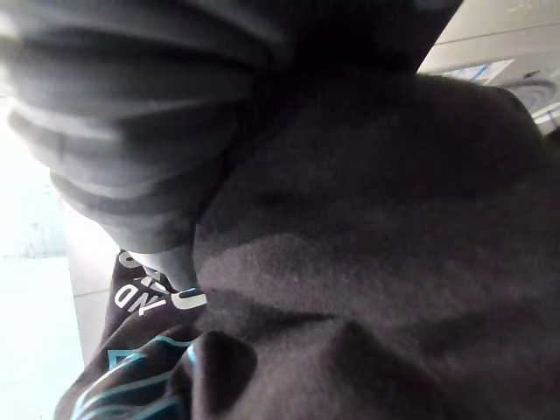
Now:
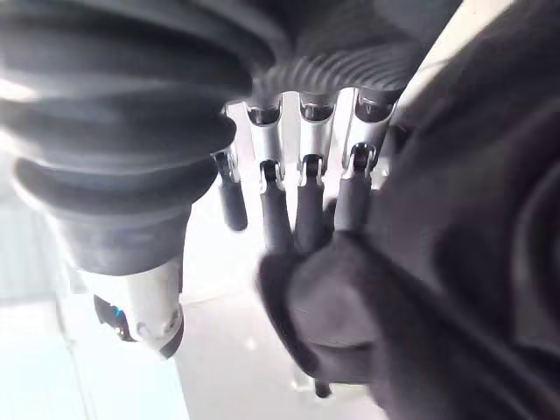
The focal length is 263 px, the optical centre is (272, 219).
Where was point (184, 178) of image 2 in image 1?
on the gripper
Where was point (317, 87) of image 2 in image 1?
moved
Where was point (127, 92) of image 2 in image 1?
on the gripper
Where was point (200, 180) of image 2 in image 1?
on the gripper
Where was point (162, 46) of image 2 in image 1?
on the gripper
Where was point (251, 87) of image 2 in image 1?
on the gripper
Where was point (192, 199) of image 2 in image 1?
on the gripper
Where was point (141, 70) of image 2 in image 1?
on the gripper
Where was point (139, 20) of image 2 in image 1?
on the gripper
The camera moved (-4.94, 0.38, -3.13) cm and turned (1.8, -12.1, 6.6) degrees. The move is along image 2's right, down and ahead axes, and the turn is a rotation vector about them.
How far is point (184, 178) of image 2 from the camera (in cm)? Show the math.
Same point in image 1: it moves with the camera, so can't triangulate
Depth by eye ≈ 6.0 cm
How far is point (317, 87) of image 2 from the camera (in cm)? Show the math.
Same point in image 1: it moved, so can't triangulate
Depth by eye ≈ 6.4 cm
